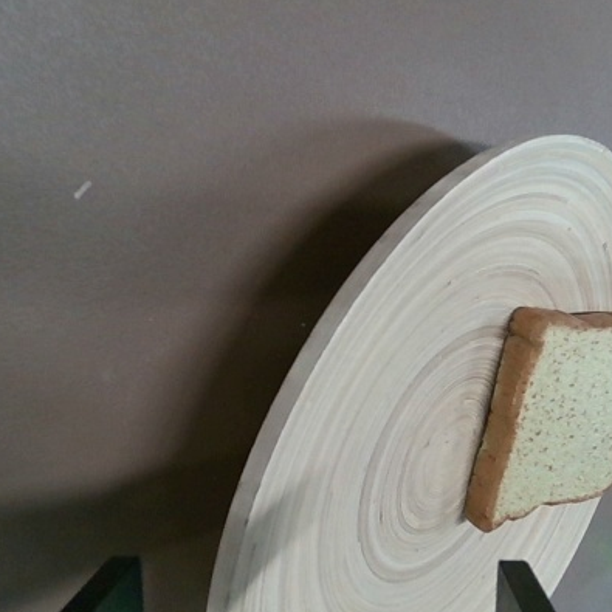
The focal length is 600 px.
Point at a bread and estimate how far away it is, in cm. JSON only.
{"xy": [587, 383], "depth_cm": 30.7}
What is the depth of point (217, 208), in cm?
17.2
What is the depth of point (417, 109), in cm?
21.8
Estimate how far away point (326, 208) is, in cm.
20.2
